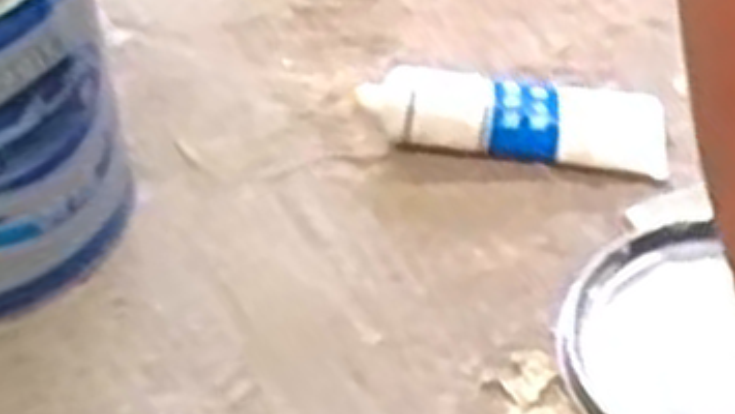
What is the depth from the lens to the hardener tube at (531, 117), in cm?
80.4
